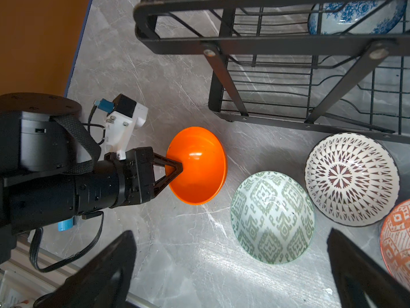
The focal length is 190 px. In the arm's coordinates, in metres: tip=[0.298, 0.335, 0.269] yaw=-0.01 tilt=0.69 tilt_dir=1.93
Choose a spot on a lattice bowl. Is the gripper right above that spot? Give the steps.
Lattice bowl: at (352, 178)
Where the gripper would land: (269, 186)
Offset right in the image ≈ 0.124 m
Offset up in the image ≈ 0.013 m
Image right, in the arm's axes = (cos(yaw), sin(yaw)) = (cos(-0.01), sin(-0.01)) = (1.000, -0.010)
Image up, in the arm's axes = (-sin(yaw), cos(yaw)) = (0.010, 1.000)
Move = offset right * image right + offset up * image up = 0.124 * (1.000, -0.010) + 0.013 * (0.010, 1.000) = (0.124, 0.012) m
Goal = tip + move = (0.298, 0.335) + (0.124, 0.012) = (0.422, 0.347) m
Length of the move = sqrt(0.124^2 + 0.012^2) = 0.125 m
Lined up (within 0.02 m)? 0.125 >= 0.02, so no
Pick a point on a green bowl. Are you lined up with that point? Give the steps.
Green bowl: at (272, 218)
Where the gripper would land: (269, 186)
Offset right in the image ≈ 0.003 m
Offset up in the image ≈ -0.048 m
Image right, in the arm's axes = (cos(yaw), sin(yaw)) = (cos(-0.01), sin(-0.01)) = (1.000, -0.010)
Image up, in the arm's axes = (-sin(yaw), cos(yaw)) = (0.010, 1.000)
Move = offset right * image right + offset up * image up = 0.003 * (1.000, -0.010) + (-0.048) * (0.010, 1.000) = (0.003, -0.048) m
Goal = tip + move = (0.298, 0.335) + (0.003, -0.048) = (0.301, 0.287) m
Length of the move = sqrt(0.003^2 + (-0.048)^2) = 0.048 m
Lined up (within 0.02 m)? 0.048 >= 0.02, so no
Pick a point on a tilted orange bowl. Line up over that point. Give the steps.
Tilted orange bowl: at (197, 165)
Where the gripper would land: (269, 186)
Offset right in the image ≈ -0.122 m
Offset up in the image ≈ 0.033 m
Image right, in the arm's axes = (cos(yaw), sin(yaw)) = (cos(-0.01), sin(-0.01)) = (1.000, -0.010)
Image up, in the arm's axes = (-sin(yaw), cos(yaw)) = (0.010, 1.000)
Move = offset right * image right + offset up * image up = -0.122 * (1.000, -0.010) + 0.033 * (0.010, 1.000) = (-0.122, 0.034) m
Goal = tip + move = (0.298, 0.335) + (-0.122, 0.034) = (0.176, 0.369) m
Length of the move = sqrt((-0.122)^2 + 0.034^2) = 0.127 m
Lined up already (within 0.02 m)? 0.127 >= 0.02, so no
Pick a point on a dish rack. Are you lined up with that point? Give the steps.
Dish rack: at (290, 45)
Where the gripper would land: (269, 186)
Offset right in the image ≈ 0.034 m
Offset up in the image ≈ 0.097 m
Image right, in the arm's axes = (cos(yaw), sin(yaw)) = (cos(-0.01), sin(-0.01)) = (1.000, -0.010)
Image up, in the arm's axes = (-sin(yaw), cos(yaw)) = (0.010, 1.000)
Move = offset right * image right + offset up * image up = 0.034 * (1.000, -0.010) + 0.097 * (0.010, 1.000) = (0.035, 0.097) m
Goal = tip + move = (0.298, 0.335) + (0.035, 0.097) = (0.333, 0.432) m
Length of the move = sqrt(0.035^2 + 0.097^2) = 0.103 m
Lined up (within 0.02 m)? 0.103 >= 0.02, so no
